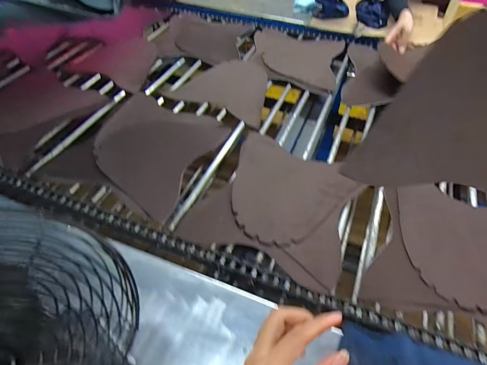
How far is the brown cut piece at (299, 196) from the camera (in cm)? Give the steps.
Edge pixels: (244, 140), (366, 187)
Actual size: about 25.3 cm
Size in the image = sqrt((366 - 244)^2 + (187 - 140)^2) = 131 px
Focal length: about 300 px
Distance from the camera = focal length * actual size / size in the image = 300 * 25.3 / 131 = 57.9 cm
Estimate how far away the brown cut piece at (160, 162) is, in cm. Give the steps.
Edge pixels: (213, 117), (143, 212)
Actual size: about 26.1 cm
Size in the image = sqrt((213 - 143)^2 + (212 - 117)^2) = 118 px
Distance from the camera = focal length * actual size / size in the image = 300 * 26.1 / 118 = 66.4 cm
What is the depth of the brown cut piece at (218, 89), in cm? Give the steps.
Edge pixels: (165, 93), (259, 127)
Actual size: about 27.4 cm
Size in the image = sqrt((259 - 165)^2 + (127 - 93)^2) = 100 px
Distance from the camera = focal length * actual size / size in the image = 300 * 27.4 / 100 = 82.2 cm
